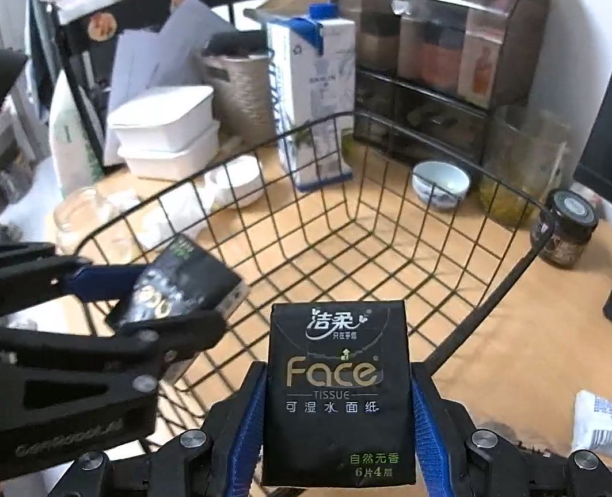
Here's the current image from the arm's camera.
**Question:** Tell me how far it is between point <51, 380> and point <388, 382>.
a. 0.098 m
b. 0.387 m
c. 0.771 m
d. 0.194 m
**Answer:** a

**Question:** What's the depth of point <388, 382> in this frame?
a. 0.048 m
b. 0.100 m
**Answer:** b

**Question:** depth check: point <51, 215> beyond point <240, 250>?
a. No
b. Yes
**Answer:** b

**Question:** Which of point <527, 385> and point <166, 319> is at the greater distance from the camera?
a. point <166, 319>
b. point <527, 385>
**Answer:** b

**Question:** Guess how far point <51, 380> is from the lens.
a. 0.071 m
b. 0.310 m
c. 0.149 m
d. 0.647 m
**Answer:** a

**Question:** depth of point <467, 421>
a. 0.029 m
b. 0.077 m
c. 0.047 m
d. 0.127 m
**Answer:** b

